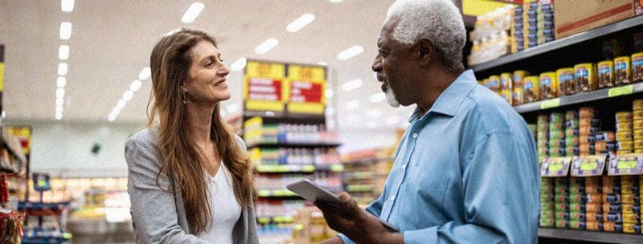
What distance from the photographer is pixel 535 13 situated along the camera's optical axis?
11.0 ft

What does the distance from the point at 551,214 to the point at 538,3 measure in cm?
112

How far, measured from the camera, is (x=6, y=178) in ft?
10.0

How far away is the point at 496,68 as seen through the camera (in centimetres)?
375

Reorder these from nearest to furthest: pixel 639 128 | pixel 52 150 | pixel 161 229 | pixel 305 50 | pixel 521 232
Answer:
pixel 521 232
pixel 161 229
pixel 639 128
pixel 305 50
pixel 52 150

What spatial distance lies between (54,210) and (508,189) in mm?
7817

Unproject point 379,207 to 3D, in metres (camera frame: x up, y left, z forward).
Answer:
(-0.27, -0.18, 1.99)

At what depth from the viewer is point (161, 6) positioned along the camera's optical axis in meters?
9.90

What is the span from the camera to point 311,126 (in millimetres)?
8867

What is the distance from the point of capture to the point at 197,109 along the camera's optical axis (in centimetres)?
215

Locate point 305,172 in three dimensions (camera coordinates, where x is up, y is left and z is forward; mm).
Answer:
(-697, 229, 8797)

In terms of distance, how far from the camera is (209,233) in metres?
2.02

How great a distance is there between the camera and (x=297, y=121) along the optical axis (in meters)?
9.12

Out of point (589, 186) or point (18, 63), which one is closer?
point (589, 186)

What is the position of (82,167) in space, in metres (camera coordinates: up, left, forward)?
(-1.85, 9.74, 25.81)

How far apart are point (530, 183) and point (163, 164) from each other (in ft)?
3.54

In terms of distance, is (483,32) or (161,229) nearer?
(161,229)

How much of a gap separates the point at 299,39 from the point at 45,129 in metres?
16.8

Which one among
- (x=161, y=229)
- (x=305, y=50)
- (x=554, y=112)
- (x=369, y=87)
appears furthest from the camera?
(x=369, y=87)

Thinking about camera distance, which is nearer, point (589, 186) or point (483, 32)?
point (589, 186)

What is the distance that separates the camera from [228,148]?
7.31ft

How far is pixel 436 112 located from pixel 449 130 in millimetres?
85

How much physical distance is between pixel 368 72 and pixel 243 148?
545 inches
